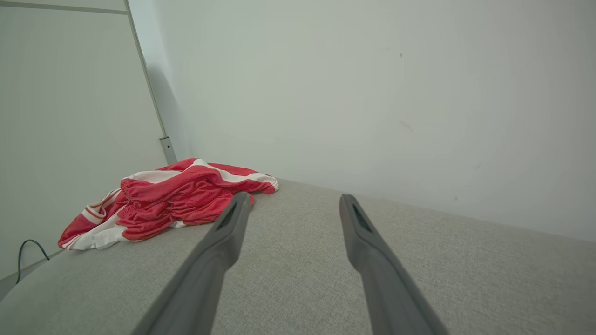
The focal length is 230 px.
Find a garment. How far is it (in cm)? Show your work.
Location: (177, 196)
Edge pixels: (156, 170), (171, 226)
Apparent size = √((171 − 156)² + (226 − 170)²) = 58 px
Actual size ≈ 9.5 cm
Distance from the camera = focal length × actual size ÷ apparent size = 230 × 9.5 ÷ 58 = 37.7 cm
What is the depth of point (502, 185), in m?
0.482
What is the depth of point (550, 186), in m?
0.434
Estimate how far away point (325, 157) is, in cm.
72.4
